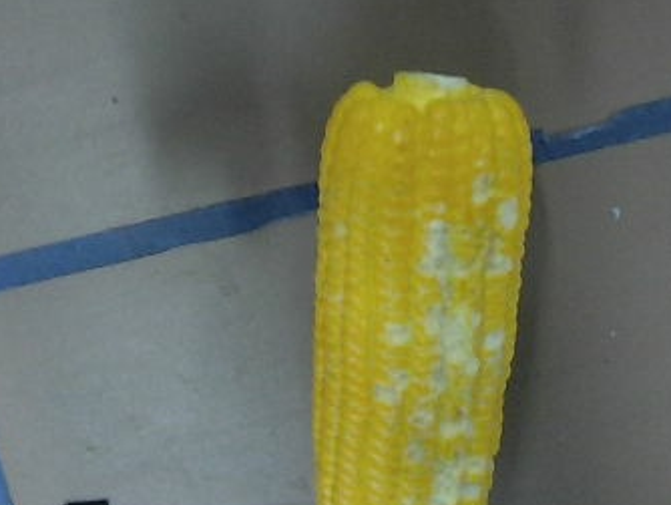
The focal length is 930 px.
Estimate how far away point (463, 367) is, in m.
0.220
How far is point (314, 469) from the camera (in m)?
0.277
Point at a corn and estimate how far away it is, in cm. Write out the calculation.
Location: (424, 159)
Edges: (316, 365), (507, 373)
Size in the image = √((507 − 316)² + (373 − 365)²) = 191 px
True size ≈ 4.7 cm
Distance = focal length × true size ÷ size in the image = 930 × 4.7 ÷ 191 = 22.9 cm
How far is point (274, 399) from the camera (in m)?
0.270
